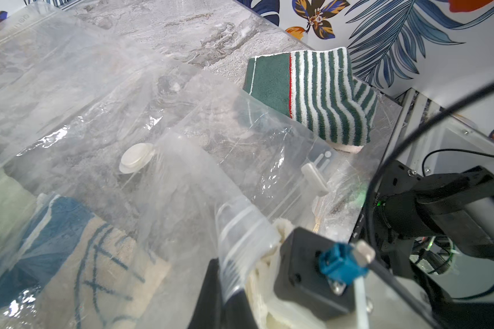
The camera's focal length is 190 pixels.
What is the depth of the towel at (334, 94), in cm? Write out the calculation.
True size ≈ 22.3 cm
Edges: (271, 54), (372, 118)
Apparent size = √((372 − 271)² + (118 − 54)²) = 120 px
Depth = focal length × true size ÷ apparent size = 190 × 22.3 ÷ 120 = 35.3 cm
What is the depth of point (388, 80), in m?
0.470
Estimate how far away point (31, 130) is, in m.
0.316
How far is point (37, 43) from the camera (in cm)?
38.1
